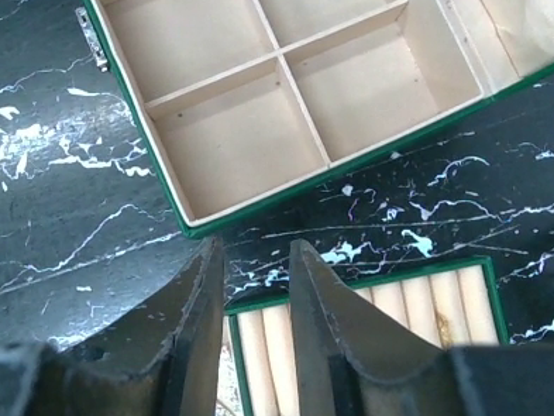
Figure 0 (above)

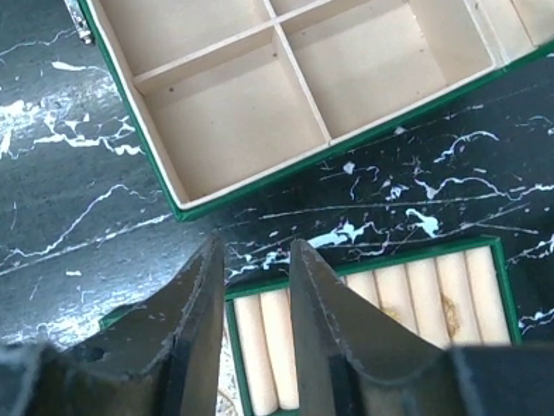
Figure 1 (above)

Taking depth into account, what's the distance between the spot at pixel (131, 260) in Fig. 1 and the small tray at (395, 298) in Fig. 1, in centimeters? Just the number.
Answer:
14.6
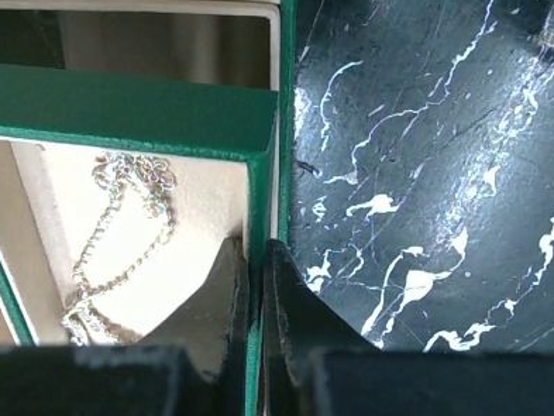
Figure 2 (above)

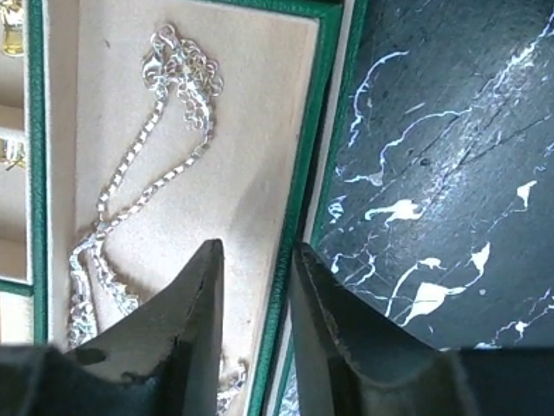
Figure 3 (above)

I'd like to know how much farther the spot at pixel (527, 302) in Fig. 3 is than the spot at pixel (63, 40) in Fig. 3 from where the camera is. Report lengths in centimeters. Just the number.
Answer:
11.6
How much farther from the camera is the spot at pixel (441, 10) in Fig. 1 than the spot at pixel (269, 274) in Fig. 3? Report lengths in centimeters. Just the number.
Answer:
12.5
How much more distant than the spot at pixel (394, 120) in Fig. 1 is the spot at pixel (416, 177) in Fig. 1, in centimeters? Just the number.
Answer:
6.2
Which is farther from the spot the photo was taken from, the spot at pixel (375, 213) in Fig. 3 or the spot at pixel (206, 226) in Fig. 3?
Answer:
spot at pixel (375, 213) in Fig. 3
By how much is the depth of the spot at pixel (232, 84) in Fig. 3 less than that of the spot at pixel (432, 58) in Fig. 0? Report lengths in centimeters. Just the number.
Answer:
17.7
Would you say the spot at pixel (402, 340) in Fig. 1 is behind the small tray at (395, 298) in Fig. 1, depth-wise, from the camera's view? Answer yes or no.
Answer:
no
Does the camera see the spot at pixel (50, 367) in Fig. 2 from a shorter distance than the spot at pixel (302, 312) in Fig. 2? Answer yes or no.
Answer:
yes
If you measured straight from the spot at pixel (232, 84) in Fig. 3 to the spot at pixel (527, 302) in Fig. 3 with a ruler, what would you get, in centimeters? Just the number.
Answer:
17.8
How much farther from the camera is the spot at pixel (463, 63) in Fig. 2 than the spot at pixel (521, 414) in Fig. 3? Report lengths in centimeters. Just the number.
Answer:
17.6
